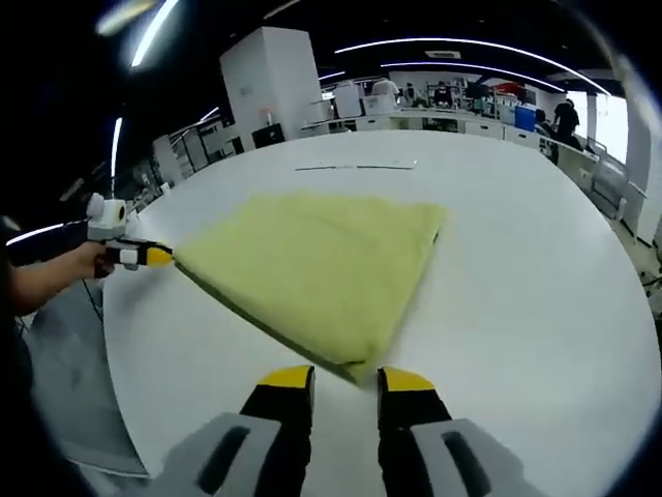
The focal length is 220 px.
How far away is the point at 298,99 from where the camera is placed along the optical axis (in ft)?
7.543

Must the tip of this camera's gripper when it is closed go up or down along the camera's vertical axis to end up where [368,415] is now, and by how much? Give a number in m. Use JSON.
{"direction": "down", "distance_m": 0.030}

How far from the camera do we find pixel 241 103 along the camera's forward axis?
7.280ft

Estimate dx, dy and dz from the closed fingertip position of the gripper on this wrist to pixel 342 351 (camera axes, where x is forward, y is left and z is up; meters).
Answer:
(0.008, 0.011, 0.000)

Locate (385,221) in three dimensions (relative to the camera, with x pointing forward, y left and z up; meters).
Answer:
(0.239, -0.049, 0.051)

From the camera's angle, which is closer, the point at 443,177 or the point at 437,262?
the point at 437,262

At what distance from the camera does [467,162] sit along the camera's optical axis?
1.311ft

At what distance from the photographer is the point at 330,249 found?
0.715ft

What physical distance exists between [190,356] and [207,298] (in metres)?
0.072

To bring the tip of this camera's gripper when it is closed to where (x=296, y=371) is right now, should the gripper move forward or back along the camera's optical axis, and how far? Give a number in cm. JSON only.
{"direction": "back", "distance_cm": 2.9}

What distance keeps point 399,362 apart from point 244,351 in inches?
4.50

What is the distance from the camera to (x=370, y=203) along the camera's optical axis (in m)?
0.282

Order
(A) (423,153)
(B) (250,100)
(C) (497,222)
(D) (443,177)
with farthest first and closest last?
(B) (250,100) → (A) (423,153) → (D) (443,177) → (C) (497,222)

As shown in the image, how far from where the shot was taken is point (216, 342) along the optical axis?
158 mm

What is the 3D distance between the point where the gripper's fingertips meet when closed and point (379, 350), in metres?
0.013

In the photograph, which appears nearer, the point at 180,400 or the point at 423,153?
the point at 180,400

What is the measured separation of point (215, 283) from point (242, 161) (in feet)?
3.412

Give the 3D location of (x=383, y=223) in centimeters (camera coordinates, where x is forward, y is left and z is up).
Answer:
(23.7, -4.6, 4.8)

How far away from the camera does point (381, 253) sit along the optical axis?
19.8 centimetres

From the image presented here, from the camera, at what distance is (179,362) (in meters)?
0.143

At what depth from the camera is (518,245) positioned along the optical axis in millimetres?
178

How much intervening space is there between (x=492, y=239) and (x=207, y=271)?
0.334m

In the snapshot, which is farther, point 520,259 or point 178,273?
point 178,273

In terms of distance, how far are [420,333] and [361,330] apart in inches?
1.61

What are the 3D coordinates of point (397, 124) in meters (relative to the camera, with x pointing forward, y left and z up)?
(2.035, -0.632, 1.597)

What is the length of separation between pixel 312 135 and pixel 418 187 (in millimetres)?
2918

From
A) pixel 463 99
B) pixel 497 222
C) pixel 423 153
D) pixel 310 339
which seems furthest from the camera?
pixel 463 99
